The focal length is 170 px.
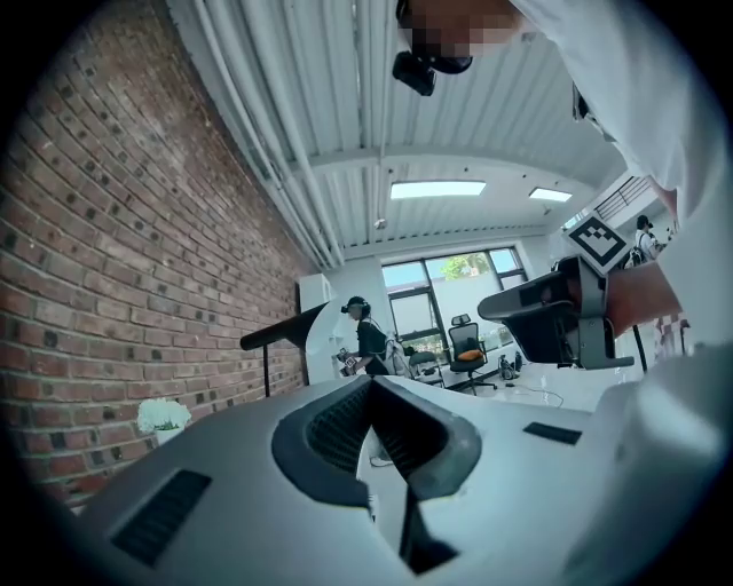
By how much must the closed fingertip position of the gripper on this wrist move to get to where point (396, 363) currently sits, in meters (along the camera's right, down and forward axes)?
(0.232, 0.562, 1.284)

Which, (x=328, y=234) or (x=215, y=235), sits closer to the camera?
(x=215, y=235)

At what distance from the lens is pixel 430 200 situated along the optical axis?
2.36 m

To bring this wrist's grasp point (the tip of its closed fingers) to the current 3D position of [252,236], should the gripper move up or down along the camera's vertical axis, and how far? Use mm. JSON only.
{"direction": "up", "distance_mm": 445}

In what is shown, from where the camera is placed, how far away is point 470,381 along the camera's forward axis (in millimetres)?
2228

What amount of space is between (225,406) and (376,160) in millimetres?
2106

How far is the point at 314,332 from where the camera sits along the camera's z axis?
1.227 ft

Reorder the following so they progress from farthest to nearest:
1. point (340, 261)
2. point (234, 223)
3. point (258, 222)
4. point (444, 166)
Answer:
point (340, 261), point (444, 166), point (258, 222), point (234, 223)

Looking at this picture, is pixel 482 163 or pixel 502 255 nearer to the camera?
pixel 482 163

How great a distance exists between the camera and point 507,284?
3.35 m

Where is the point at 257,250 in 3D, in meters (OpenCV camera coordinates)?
(-0.815, -0.300, 1.125)

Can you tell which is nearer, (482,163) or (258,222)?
(258,222)

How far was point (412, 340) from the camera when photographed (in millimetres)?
3047

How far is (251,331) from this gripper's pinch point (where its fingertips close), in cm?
111.7

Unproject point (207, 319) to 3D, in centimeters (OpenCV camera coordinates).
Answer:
(-72.8, 13.2, 61.4)

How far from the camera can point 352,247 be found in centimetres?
321.7

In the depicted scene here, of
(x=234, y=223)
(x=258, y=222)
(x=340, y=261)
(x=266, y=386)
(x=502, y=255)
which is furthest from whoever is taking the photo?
(x=502, y=255)

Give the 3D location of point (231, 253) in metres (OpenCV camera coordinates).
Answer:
(-0.795, -0.219, 0.846)

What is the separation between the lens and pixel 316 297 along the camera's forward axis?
5.601 ft

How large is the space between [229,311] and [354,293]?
2306 mm

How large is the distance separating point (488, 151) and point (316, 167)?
1978mm

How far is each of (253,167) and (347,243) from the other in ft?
6.93

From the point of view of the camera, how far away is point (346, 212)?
2341 mm

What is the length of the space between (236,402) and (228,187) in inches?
48.38

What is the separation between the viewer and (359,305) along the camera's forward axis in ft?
5.37

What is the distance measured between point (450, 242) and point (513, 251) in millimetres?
2024

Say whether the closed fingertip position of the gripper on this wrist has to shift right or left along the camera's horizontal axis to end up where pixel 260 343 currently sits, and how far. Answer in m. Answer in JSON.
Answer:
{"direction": "left", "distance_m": 0.295}
